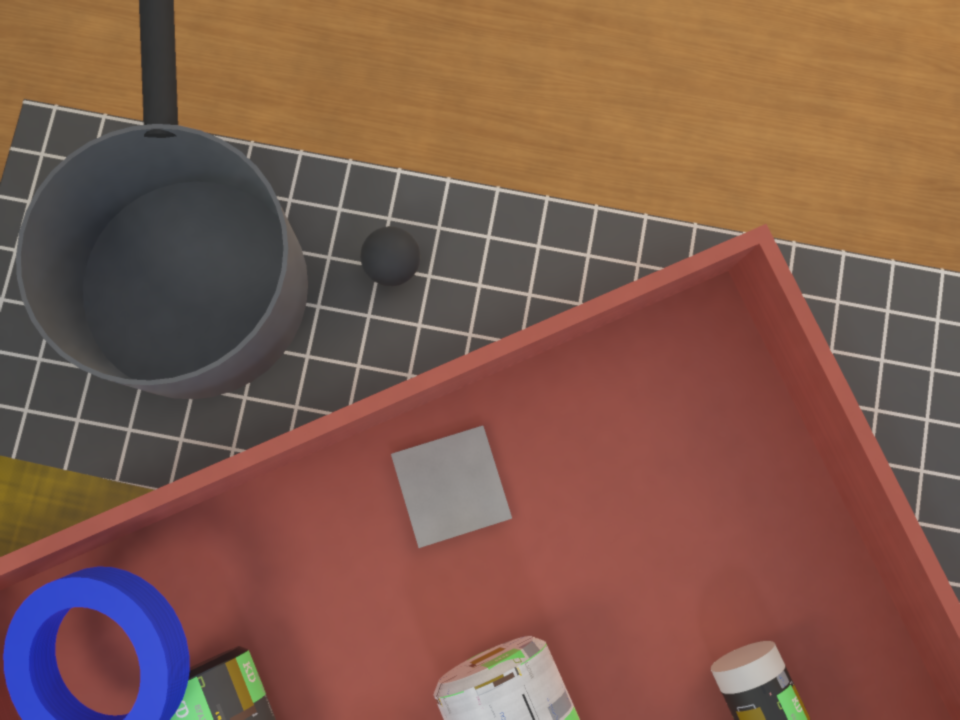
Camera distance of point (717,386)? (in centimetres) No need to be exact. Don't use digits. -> sixty-seven centimetres
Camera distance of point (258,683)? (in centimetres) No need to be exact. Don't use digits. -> sixty centimetres
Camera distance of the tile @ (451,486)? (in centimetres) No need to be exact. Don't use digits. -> sixty-five centimetres
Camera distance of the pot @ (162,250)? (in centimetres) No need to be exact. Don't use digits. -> sixty-eight centimetres
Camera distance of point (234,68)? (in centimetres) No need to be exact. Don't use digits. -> one hundred fifty centimetres
